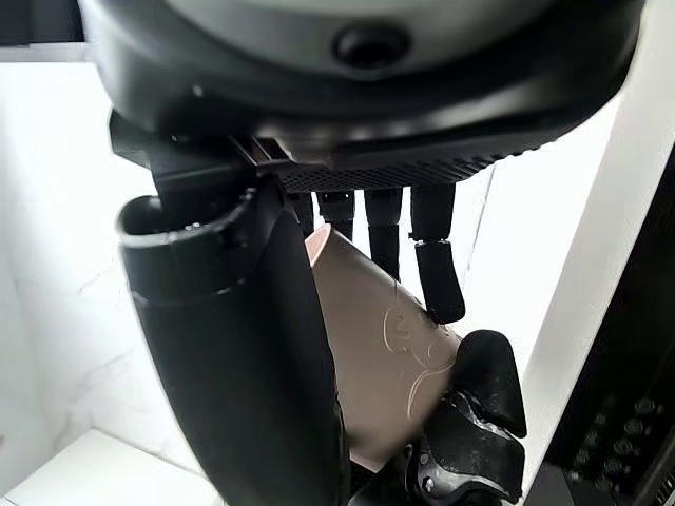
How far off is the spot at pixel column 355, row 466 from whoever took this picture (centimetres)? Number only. 11.9
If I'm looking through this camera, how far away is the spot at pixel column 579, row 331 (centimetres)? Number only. 25.7
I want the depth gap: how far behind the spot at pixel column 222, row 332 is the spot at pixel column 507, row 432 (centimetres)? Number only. 5.5
